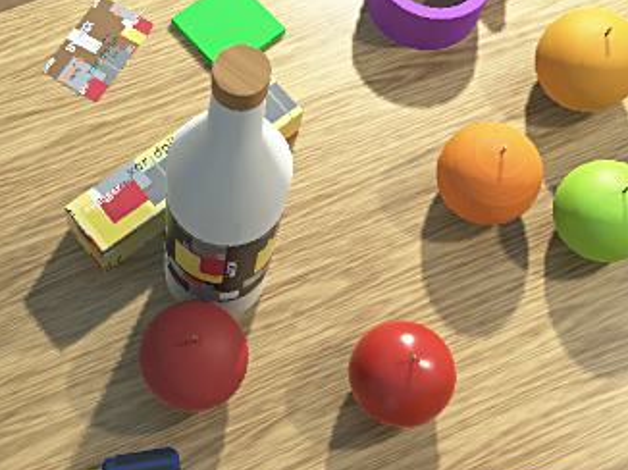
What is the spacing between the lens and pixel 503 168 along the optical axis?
32.70 inches

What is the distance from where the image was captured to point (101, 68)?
2.947 ft

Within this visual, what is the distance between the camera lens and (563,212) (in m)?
0.851

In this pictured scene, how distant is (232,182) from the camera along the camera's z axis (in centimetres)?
64.0

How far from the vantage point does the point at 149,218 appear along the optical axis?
0.811m

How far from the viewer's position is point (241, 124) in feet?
1.954

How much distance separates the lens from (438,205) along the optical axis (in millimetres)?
891
